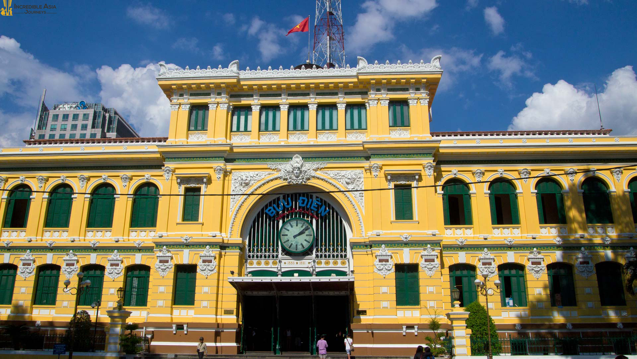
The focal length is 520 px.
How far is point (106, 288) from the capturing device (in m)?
32.8

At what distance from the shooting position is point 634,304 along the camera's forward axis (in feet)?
101

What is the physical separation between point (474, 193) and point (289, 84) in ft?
45.0

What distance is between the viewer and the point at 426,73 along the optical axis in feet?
108

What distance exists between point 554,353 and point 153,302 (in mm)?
22316

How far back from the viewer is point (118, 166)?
34.9 metres

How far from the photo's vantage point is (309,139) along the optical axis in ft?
109

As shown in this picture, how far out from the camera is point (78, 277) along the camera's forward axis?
28297 mm

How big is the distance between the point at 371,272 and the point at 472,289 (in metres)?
6.65

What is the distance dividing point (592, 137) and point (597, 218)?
523 centimetres

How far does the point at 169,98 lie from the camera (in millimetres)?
34969

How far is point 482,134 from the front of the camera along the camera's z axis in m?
35.1

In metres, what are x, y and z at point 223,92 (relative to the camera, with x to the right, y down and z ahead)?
(-6.19, -5.63, 33.91)

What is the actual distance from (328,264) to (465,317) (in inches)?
362

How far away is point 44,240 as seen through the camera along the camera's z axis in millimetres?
33969

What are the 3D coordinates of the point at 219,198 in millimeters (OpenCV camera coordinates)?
(-6017, 1179, 31766)

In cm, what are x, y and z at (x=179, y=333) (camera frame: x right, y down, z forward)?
(-788, 870, 2966)

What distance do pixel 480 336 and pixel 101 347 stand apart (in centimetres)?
1938
